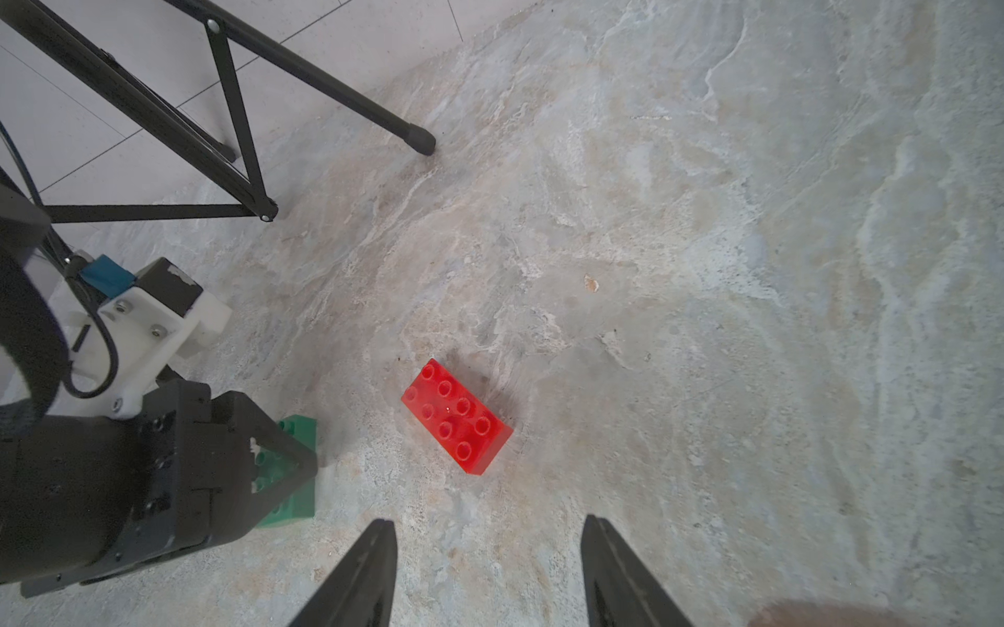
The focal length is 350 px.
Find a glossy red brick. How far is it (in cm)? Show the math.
Location: (465, 427)
Opposite edges: (413, 381), (495, 455)
Apparent size = √((495 - 413)² + (455 - 381)²) = 110 px
True size ≈ 6.5 cm
Depth = focal length · true size / apparent size = 350 · 6.5 / 110 = 20.7 cm
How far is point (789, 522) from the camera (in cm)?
15.0
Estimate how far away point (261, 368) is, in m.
0.306
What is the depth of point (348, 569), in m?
0.073
